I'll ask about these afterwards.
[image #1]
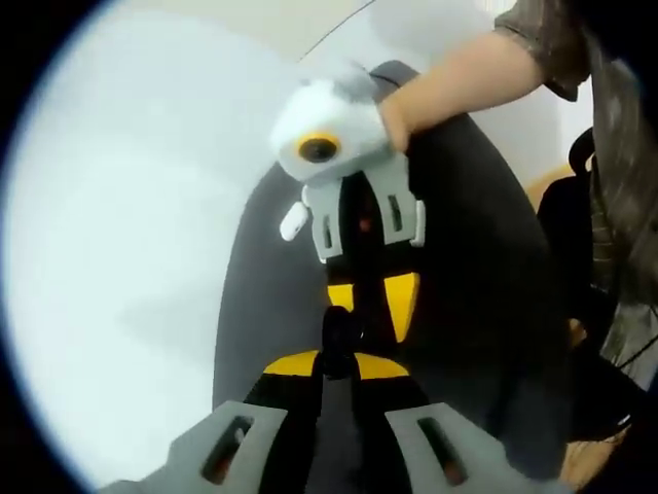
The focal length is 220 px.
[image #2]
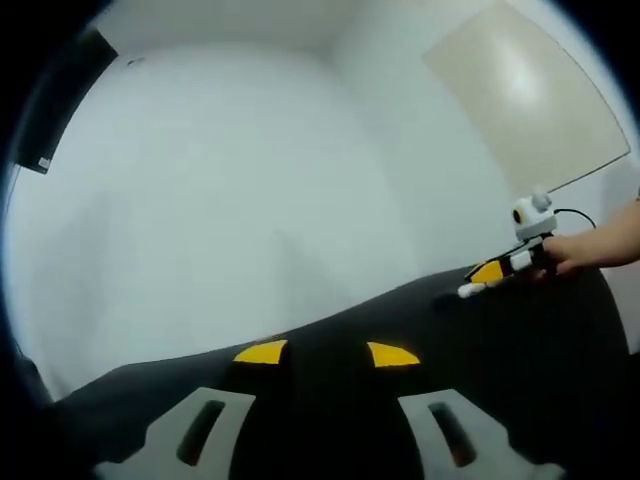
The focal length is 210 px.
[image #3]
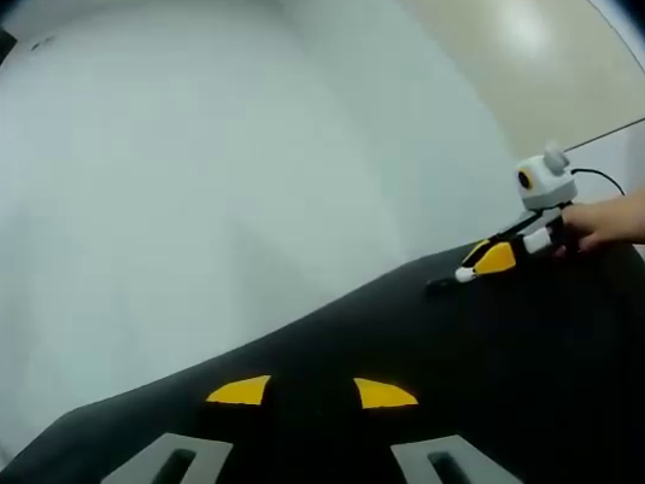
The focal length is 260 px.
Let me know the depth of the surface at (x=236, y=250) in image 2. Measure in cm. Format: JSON {"value_cm": 60.8}
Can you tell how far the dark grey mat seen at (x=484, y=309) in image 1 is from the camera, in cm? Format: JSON {"value_cm": 11.2}
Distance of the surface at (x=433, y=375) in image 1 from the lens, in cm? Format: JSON {"value_cm": 12.0}
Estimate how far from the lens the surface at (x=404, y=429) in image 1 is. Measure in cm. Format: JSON {"value_cm": 4.6}
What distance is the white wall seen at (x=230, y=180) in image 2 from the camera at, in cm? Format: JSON {"value_cm": 64.0}
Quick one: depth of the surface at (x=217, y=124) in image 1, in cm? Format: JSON {"value_cm": 50.3}
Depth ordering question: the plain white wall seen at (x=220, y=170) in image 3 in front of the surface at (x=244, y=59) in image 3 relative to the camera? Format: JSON {"value": true}
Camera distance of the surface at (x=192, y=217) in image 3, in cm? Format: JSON {"value_cm": 58.6}
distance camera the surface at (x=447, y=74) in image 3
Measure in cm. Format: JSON {"value_cm": 57.1}
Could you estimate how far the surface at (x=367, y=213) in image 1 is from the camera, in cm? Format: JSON {"value_cm": 17.3}
